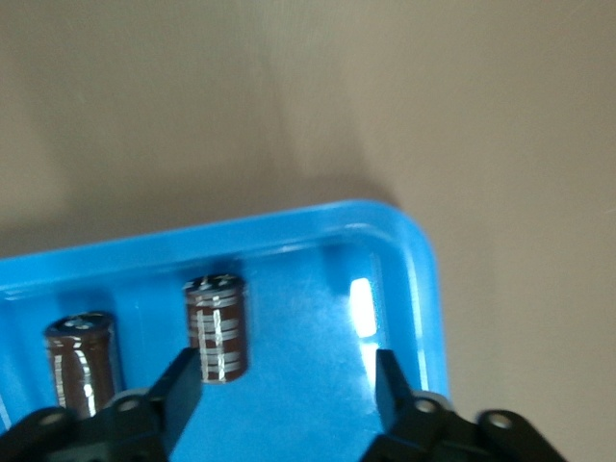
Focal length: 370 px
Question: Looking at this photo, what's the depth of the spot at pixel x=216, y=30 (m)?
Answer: 0.172 m

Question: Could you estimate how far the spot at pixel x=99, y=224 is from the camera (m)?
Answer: 0.189 m

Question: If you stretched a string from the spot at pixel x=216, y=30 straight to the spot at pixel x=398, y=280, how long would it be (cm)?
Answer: 14.5 cm

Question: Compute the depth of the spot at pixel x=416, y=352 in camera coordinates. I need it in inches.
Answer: 7.0 in

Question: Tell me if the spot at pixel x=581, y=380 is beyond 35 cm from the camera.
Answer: No

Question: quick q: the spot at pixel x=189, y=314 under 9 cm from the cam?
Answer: No

